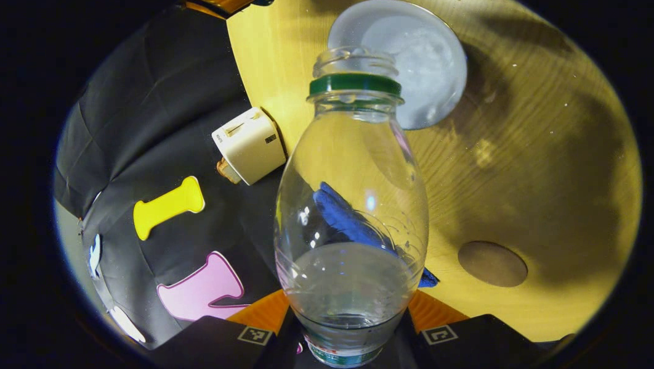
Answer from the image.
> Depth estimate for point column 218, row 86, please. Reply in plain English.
19.8 inches.
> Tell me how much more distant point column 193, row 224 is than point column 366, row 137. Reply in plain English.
Point column 193, row 224 is farther by 15.5 inches.
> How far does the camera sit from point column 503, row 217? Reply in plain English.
I'd say 4.3 inches.
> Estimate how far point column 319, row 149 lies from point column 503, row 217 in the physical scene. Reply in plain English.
I'd say 6.2 inches.
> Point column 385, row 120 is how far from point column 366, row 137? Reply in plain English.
Around 0.5 inches.
